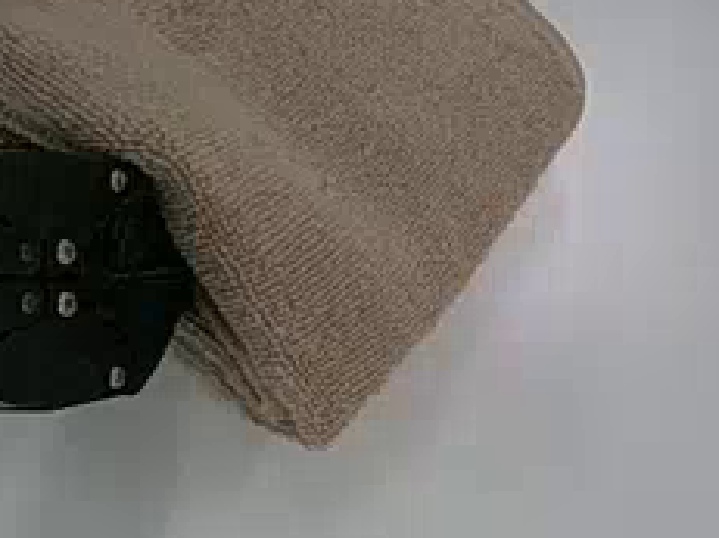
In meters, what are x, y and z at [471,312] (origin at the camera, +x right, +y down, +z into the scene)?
(0.042, 0.016, 0.250)

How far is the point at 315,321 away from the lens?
8.06 inches

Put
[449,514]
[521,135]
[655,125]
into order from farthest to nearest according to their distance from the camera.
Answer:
1. [655,125]
2. [521,135]
3. [449,514]

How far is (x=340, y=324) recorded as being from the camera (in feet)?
0.69

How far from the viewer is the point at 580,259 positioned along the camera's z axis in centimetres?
27.6

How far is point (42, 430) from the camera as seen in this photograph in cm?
19.5

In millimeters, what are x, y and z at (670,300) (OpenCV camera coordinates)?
(138, 14, 290)

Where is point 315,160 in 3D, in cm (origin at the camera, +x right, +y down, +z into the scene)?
(-1.4, -3.7, 23.2)

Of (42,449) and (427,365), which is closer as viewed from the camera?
(42,449)

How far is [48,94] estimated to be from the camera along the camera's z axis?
18.1 cm

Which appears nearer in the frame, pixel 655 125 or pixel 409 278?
pixel 409 278

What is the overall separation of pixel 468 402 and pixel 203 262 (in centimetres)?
10.9

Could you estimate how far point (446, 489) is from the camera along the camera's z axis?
0.23 m

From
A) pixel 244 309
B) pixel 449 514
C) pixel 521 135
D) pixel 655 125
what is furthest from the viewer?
pixel 655 125

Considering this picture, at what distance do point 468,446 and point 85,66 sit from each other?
0.17 meters

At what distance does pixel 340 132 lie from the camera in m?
0.24

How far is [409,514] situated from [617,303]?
12.6cm

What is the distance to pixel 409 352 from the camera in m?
0.24

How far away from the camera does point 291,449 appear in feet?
0.72

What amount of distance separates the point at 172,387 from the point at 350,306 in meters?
0.06

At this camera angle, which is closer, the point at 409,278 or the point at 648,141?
the point at 409,278

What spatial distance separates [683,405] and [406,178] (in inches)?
6.06

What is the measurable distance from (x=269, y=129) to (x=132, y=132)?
0.05m
